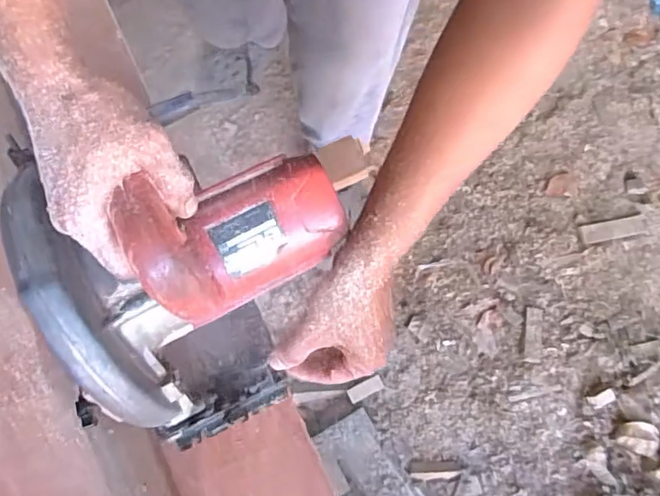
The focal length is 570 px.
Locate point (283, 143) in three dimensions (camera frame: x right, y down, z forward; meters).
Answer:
(-0.115, -0.256, 1.393)

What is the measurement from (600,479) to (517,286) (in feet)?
1.34

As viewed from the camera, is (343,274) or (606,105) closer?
(343,274)

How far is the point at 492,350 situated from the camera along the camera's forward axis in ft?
3.97

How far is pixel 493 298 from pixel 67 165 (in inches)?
40.92

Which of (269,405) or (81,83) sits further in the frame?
(269,405)

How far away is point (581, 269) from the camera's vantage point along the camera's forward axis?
124.7 cm

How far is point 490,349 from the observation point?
47.64 inches

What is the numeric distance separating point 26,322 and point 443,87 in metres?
0.43

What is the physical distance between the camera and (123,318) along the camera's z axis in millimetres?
389

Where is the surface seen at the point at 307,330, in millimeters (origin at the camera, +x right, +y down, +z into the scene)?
(-18, 67, 459)

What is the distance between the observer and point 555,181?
4.279 feet

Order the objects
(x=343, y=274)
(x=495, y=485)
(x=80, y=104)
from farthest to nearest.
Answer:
(x=495, y=485)
(x=343, y=274)
(x=80, y=104)

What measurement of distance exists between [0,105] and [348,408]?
84.5 centimetres

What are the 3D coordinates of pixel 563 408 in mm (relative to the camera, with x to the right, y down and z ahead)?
(481, 331, 1168)

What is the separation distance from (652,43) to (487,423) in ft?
3.44

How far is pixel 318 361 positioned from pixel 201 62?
1.11 meters

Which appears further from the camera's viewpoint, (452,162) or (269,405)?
(269,405)

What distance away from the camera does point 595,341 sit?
1.20 metres

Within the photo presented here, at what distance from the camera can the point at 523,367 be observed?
3.918 ft

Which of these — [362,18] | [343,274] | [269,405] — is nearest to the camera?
[343,274]

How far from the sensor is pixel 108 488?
497mm

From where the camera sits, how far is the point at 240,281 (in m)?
0.42
